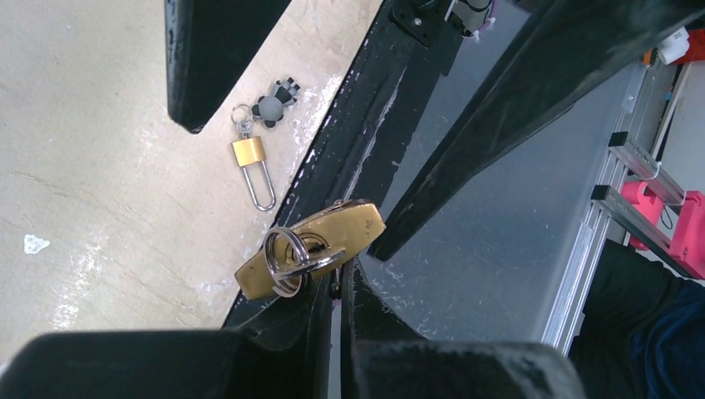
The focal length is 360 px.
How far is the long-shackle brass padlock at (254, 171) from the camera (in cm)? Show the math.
Actual span: about 8.0 cm
Opposite edges: (246, 138), (264, 211)
Span in the image = sqrt((264 - 246)^2 + (211 - 138)^2) = 75 px
Depth = focal length * actual span / span in the image = 360 * 8.0 / 75 = 38.4 cm
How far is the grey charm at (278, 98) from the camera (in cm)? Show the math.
Actual span: about 5.7 cm
Opposite edges: (261, 120), (293, 80)
Span in the image = sqrt((293 - 261)^2 + (120 - 80)^2) = 51 px
Depth = focal length * actual span / span in the image = 360 * 5.7 / 51 = 40.2 cm
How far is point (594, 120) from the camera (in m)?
0.65
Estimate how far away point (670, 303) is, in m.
0.81
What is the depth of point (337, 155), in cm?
42.4
